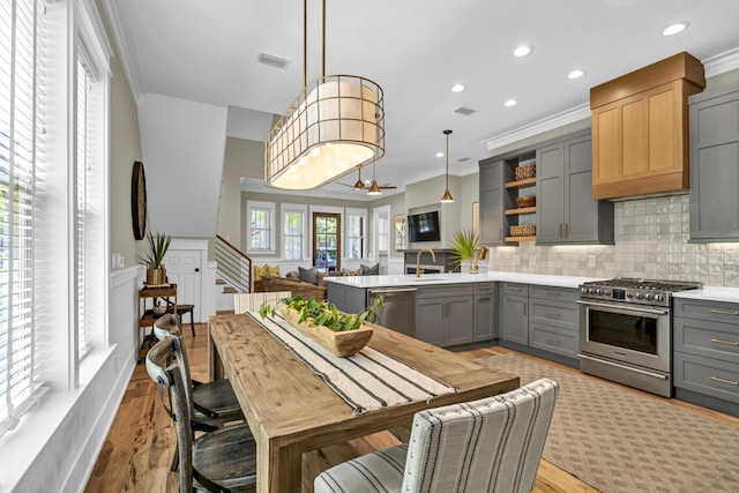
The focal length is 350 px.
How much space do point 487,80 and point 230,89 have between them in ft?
8.77

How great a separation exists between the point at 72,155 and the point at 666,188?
429 cm

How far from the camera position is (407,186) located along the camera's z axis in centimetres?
862

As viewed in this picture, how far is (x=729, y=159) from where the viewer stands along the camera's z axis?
283cm

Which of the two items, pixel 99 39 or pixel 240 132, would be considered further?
pixel 240 132

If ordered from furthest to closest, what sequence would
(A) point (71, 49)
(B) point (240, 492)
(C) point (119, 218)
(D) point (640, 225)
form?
(D) point (640, 225), (C) point (119, 218), (A) point (71, 49), (B) point (240, 492)

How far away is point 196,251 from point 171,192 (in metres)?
1.17

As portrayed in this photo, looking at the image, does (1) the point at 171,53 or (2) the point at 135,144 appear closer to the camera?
(1) the point at 171,53

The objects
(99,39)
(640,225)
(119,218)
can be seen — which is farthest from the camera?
(640,225)

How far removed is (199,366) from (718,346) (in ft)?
14.8

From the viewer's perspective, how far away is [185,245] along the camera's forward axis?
555 centimetres

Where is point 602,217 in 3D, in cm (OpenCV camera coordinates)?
(248, -31, 378)

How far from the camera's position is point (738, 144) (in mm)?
2768

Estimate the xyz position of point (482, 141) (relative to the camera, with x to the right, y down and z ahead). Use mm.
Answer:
(1755, -1638, 5523)

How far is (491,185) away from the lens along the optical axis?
4.91m

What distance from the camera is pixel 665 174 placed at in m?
3.12

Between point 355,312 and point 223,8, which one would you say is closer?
point 223,8

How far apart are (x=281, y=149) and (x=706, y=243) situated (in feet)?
11.7

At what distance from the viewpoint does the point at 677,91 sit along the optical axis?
10.0 feet

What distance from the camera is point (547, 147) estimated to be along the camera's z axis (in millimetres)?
4188

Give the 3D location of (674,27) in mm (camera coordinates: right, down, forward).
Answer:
(2308, -1658, 2678)

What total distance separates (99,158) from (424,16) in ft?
8.25

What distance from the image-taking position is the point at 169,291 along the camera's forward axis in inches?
160
